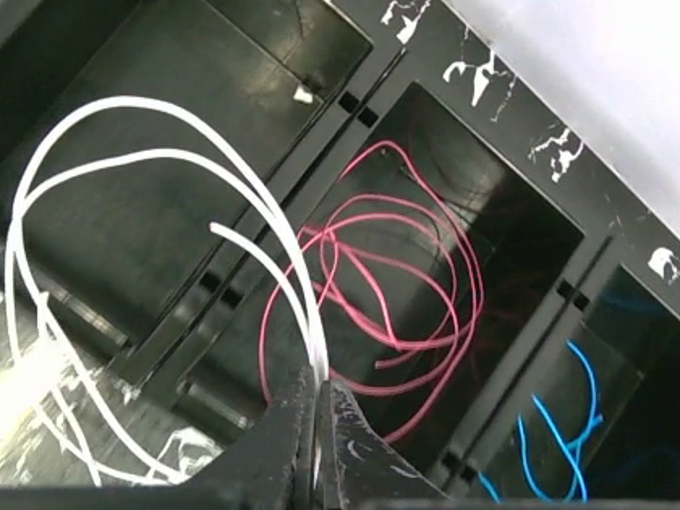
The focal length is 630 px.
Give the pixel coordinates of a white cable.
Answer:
(135, 117)

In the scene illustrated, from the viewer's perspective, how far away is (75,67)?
290 millimetres

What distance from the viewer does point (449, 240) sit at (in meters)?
0.341

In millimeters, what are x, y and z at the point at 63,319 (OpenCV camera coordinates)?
(-112, 26, 253)

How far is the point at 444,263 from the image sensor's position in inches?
13.34

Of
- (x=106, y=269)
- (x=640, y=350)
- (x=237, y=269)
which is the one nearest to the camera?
(x=237, y=269)

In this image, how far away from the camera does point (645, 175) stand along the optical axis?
0.359 metres

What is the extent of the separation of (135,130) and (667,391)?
1.026ft

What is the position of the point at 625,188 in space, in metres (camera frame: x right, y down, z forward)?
(0.168, -0.039, 0.377)

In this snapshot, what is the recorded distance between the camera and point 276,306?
0.312 m

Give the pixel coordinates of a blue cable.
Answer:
(596, 403)

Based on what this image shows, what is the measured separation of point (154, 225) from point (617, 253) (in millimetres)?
213

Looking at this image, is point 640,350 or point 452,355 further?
point 640,350

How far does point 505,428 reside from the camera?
260mm

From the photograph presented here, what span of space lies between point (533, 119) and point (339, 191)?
126 millimetres

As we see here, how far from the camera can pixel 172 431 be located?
11.91 inches

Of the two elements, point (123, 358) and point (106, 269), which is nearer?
point (123, 358)

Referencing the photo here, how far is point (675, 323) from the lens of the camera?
0.297 meters

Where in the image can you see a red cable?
[378, 271]

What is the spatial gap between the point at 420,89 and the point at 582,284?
108mm
